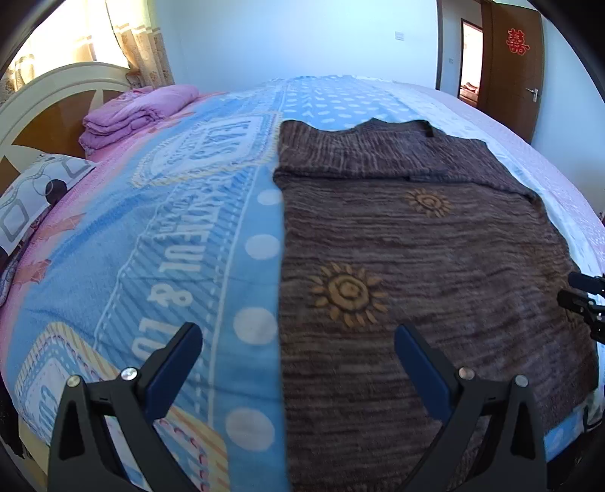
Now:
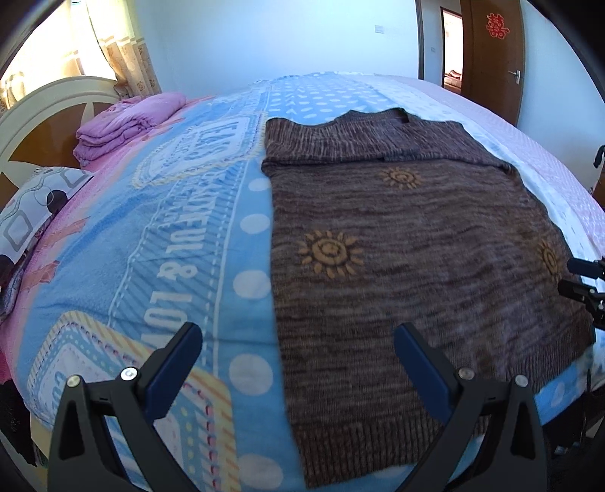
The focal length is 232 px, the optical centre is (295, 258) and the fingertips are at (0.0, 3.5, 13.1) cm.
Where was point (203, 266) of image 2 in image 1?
[200, 295]
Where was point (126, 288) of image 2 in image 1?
[114, 308]
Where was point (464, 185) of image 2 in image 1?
[493, 216]
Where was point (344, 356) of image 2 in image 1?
[356, 418]
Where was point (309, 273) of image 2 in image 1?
[323, 319]
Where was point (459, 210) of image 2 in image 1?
[489, 247]
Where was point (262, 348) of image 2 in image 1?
[265, 403]
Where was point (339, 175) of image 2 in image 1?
[360, 193]
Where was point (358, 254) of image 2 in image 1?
[381, 298]
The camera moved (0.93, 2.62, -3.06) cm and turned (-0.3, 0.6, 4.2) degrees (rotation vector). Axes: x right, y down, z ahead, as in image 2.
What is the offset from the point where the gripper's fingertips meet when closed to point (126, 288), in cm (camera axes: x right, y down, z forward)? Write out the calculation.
Match in image 1: (114, 308)
Lens distortion: too large to triangulate
Depth by eye ≈ 19.0 cm
Right of the camera ≈ -17.4 cm
Down from the camera ≈ 3.1 cm
From the fingertips = (right, down, depth) - fingertips = (-17.4, 3.1, 19.0) - (0.0, 3.5, 13.1) = (-17.4, -0.4, 5.9) cm
Between the fingers? no
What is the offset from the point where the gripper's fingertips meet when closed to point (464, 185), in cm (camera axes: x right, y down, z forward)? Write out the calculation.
Match in image 1: (493, 216)
Lens distortion: too large to triangulate
Depth by eye ≈ 22.3 cm
Right of the camera ≈ 21.2 cm
Down from the camera ≈ -9.2 cm
From the fingertips = (right, down, depth) - fingertips = (21.2, -9.2, 22.3) - (0.0, 3.5, 13.1) = (21.2, -12.7, 9.2) cm
Between the fingers? no
